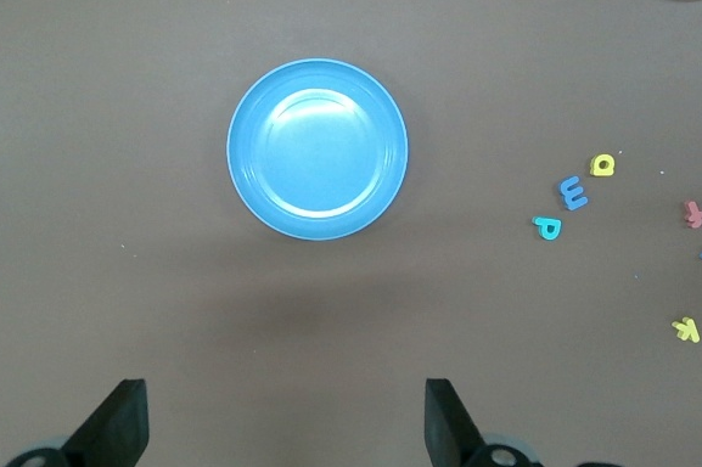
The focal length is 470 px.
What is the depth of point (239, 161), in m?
0.521
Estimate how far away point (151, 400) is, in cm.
58.8
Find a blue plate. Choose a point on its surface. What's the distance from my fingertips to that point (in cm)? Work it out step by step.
Where the fingertips would meet: at (288, 390), depth ≈ 16.4 cm
Blue plate: at (318, 145), depth ≈ 53.2 cm
Forward = object depth - fingertip depth = 53.2 - 16.4 = 36.8 cm
Right of the fingertips ≈ 1.1 cm
Down from the fingertips ≈ -13.7 cm
Total distance = √(forward² + right² + down²) = √(36.8² + 1.1² + (-13.7)²) = 39.3 cm
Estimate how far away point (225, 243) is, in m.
0.556
